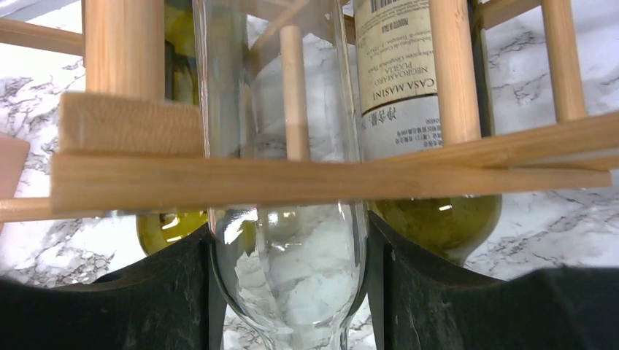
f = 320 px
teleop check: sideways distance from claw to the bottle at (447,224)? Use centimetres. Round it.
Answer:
I'd say 8 cm to the right.
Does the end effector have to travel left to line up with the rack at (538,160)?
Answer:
No.
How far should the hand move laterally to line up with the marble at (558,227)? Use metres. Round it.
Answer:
Approximately 0.20 m to the right.
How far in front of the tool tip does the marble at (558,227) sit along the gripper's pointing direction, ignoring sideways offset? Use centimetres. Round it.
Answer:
About 4 cm.
